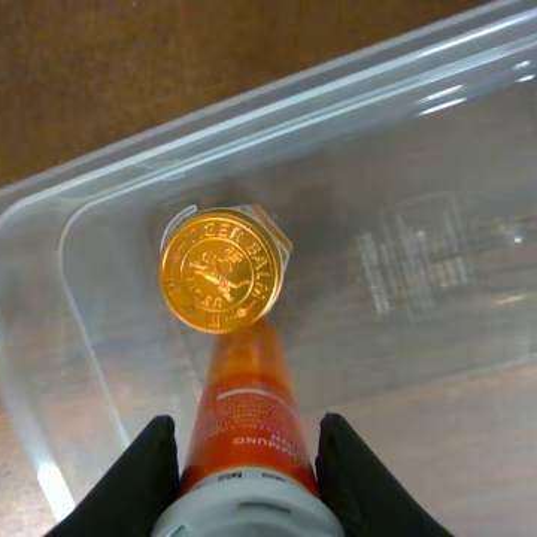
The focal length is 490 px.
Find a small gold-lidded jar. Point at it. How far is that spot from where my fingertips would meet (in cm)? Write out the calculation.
Where the fingertips would meet: at (248, 441), depth ≈ 9.5 cm
Small gold-lidded jar: at (220, 269), depth ≈ 15.8 cm
Ahead = object depth - fingertip depth = 15.8 - 9.5 = 6.3 cm
Right of the fingertips ≈ -1.0 cm
Down from the fingertips ≈ -3.4 cm
Distance = sqrt(ahead^2 + right^2 + down^2) = sqrt(6.3^2 + (-1.0)^2 + (-3.4)^2) = 7.2 cm
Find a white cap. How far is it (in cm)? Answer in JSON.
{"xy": [249, 509], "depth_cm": 6.7}
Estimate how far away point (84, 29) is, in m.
0.20
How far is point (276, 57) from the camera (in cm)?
19.7
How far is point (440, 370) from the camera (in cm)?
21.3
